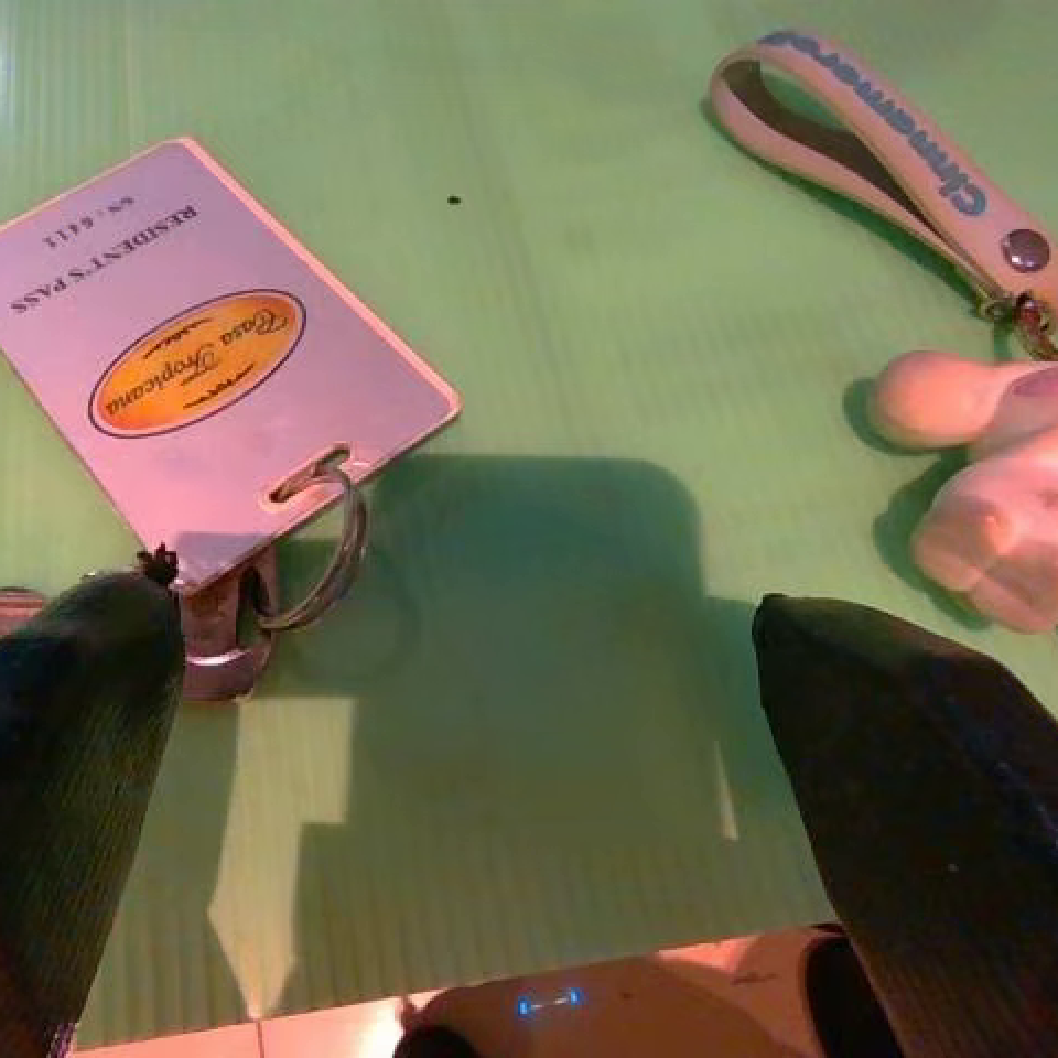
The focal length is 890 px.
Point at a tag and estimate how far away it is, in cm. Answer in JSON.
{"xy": [201, 362], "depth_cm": 13.8}
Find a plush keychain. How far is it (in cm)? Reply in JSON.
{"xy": [1008, 534], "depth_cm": 10.7}
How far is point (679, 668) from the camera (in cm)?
11.8
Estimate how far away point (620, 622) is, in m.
0.12
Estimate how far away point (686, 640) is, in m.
0.12
